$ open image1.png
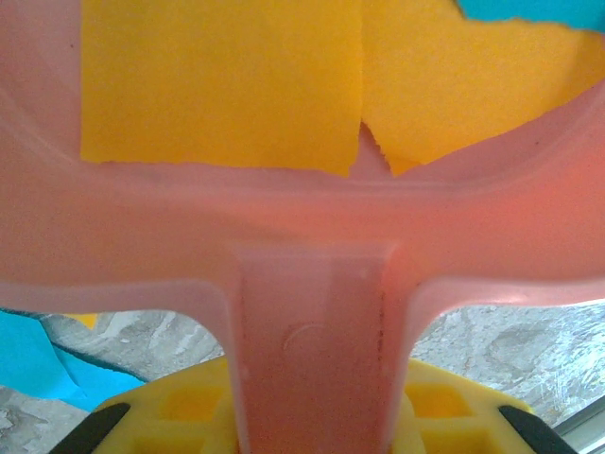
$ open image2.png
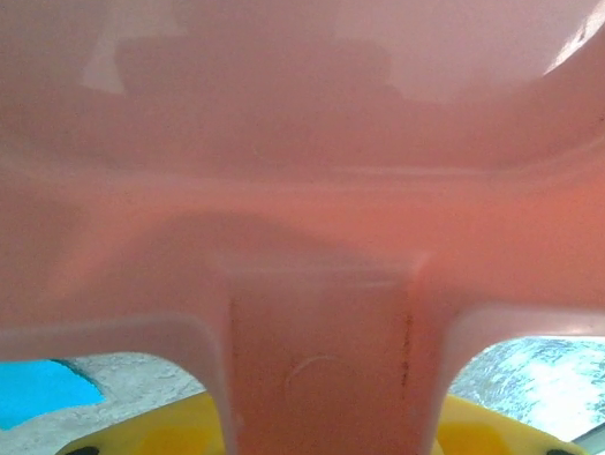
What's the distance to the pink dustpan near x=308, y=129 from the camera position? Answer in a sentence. The pink dustpan near x=308, y=129 has a depth from the camera of 7.6 centimetres.
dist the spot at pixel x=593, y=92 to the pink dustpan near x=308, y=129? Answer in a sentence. The spot at pixel x=593, y=92 and the pink dustpan near x=308, y=129 sit about 4.8 centimetres from each other.
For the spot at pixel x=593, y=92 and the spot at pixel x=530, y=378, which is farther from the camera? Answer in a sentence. Of the spot at pixel x=593, y=92 and the spot at pixel x=530, y=378, the camera is farther from the spot at pixel x=530, y=378.
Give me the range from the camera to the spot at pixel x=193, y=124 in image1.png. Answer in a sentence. The z-distance from the camera to the spot at pixel x=193, y=124 in image1.png is 7.3 centimetres.
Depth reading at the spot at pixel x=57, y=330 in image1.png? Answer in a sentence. Seen from the camera, the spot at pixel x=57, y=330 in image1.png lies at a depth of 12.9 centimetres.
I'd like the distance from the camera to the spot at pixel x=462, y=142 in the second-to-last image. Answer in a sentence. The z-distance from the camera to the spot at pixel x=462, y=142 in the second-to-last image is 7.7 centimetres.
